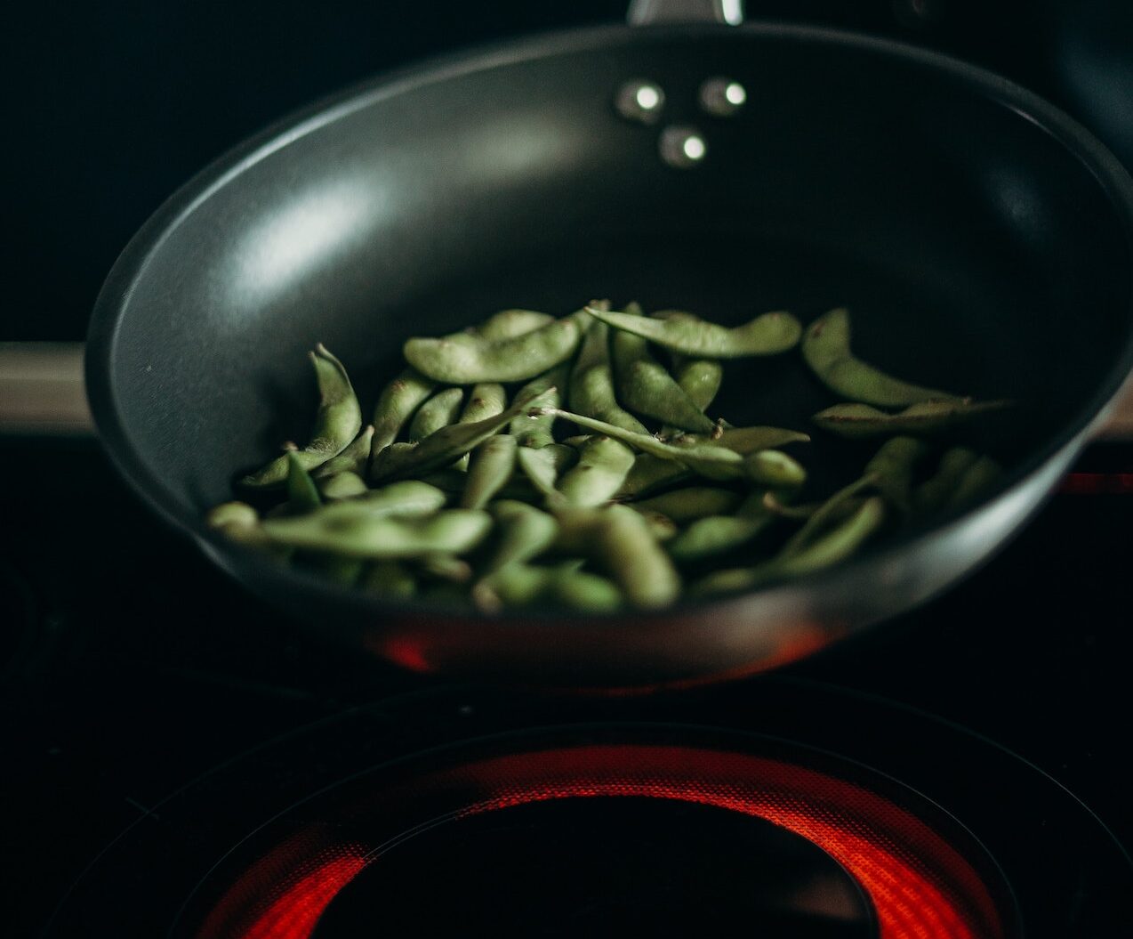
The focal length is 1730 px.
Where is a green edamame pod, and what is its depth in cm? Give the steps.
Position in the image: (383, 534)
Endpoints: (268, 534), (487, 532)
Apparent size = √((487 − 268)² + (534 − 532)²) = 219 px
True size ≈ 5.2 cm
Distance = focal length × true size / apparent size = 1730 × 5.2 / 219 = 41.1 cm
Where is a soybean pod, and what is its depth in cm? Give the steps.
Position in the image: (711, 334)
Endpoints: (586, 311), (797, 340)
Apparent size = √((797 − 586)² + (340 − 311)²) = 213 px
True size ≈ 6.2 cm
Distance = focal length × true size / apparent size = 1730 × 6.2 / 213 = 50.4 cm
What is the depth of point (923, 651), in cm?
45.3
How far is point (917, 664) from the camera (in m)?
0.450
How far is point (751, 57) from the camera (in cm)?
53.8
